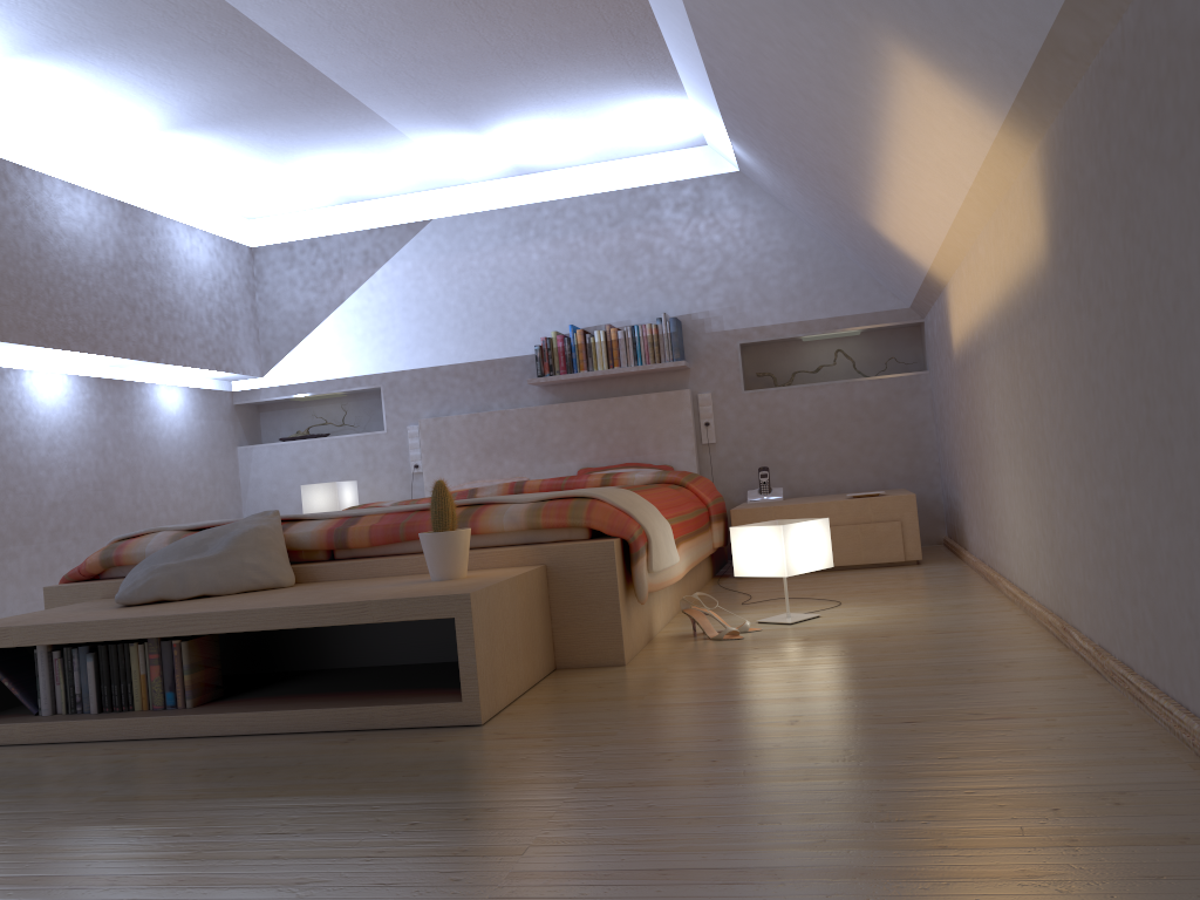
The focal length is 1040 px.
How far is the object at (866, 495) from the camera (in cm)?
501.4
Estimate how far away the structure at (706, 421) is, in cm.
595.0
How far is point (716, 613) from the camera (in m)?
3.37
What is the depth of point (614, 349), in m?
5.89
